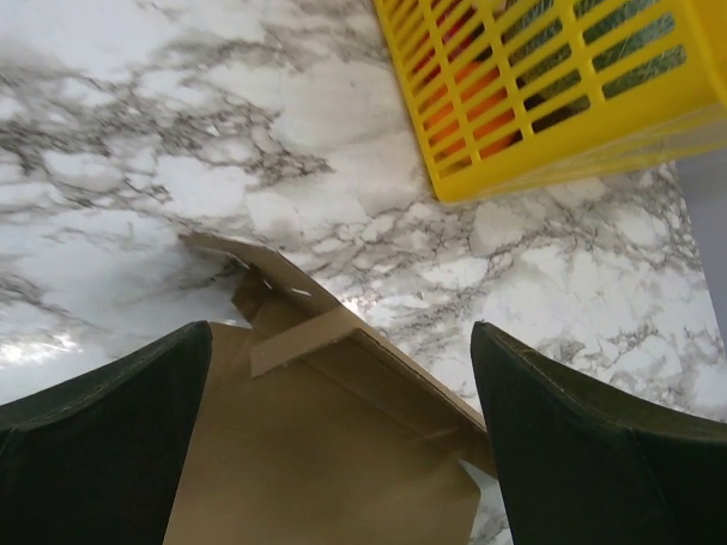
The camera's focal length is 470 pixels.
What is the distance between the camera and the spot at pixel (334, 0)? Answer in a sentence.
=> In camera coordinates, the spot at pixel (334, 0) has a depth of 39.2 centimetres.
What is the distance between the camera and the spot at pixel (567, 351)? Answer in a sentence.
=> In camera coordinates, the spot at pixel (567, 351) has a depth of 45.1 centimetres.
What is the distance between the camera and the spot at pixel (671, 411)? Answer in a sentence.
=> In camera coordinates, the spot at pixel (671, 411) has a depth of 8.2 centimetres.
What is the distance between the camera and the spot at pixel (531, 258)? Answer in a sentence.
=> In camera coordinates, the spot at pixel (531, 258) has a depth of 45.2 centimetres.
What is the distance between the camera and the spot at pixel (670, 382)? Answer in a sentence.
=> In camera coordinates, the spot at pixel (670, 382) has a depth of 53.3 centimetres.
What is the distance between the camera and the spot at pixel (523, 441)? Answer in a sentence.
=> In camera coordinates, the spot at pixel (523, 441) has a depth of 10.5 centimetres.
